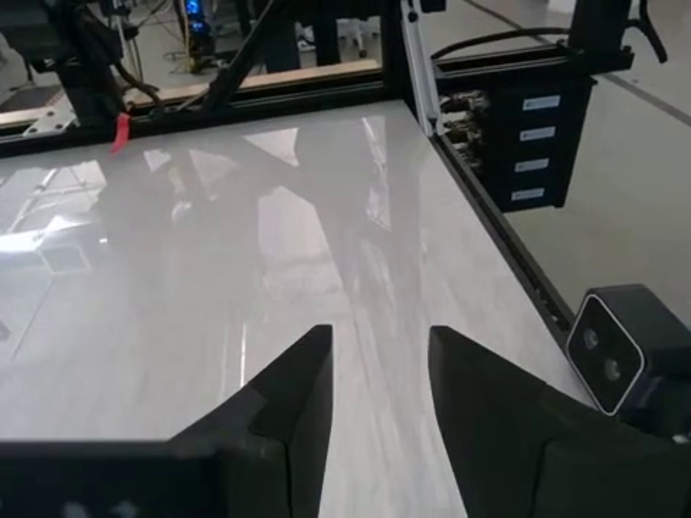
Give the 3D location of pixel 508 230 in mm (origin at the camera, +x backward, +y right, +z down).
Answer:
(-342, 119, -21)

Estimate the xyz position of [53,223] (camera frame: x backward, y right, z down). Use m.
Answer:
(-0.415, -0.264, -0.032)

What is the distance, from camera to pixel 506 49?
610 mm

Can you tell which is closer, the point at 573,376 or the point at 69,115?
the point at 573,376

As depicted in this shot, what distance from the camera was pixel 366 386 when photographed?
24.5 centimetres

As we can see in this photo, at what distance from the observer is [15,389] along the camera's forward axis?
264mm

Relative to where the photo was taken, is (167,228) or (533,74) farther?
(533,74)

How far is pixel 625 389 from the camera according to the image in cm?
19.6

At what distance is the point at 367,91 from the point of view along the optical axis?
0.559 m

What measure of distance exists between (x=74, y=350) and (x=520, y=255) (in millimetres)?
297

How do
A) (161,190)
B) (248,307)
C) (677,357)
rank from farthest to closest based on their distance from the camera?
(161,190), (248,307), (677,357)

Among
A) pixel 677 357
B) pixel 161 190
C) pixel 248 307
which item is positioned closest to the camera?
pixel 677 357

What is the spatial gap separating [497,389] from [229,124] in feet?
1.784

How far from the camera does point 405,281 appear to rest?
1.020 ft

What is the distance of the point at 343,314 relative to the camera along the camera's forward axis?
11.47 inches

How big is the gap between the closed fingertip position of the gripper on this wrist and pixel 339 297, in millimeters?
196

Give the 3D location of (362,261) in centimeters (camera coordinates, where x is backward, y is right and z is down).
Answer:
(-33.2, 1.2, 0.2)

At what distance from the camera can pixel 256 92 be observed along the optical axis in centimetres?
59.0

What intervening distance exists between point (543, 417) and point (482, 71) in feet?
1.891

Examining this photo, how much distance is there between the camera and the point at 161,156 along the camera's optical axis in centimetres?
50.5

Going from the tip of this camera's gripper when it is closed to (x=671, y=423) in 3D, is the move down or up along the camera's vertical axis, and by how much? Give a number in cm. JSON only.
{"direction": "down", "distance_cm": 4.7}

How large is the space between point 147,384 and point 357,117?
1.258 feet

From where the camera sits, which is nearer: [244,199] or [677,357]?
[677,357]

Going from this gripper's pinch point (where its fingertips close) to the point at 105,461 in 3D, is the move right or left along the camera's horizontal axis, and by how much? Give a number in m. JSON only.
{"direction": "left", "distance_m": 0.027}

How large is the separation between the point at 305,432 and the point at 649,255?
176.3 cm

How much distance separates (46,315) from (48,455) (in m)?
0.336

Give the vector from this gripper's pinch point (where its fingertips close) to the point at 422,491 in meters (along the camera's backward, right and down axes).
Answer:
(-0.086, 0.024, 0.078)
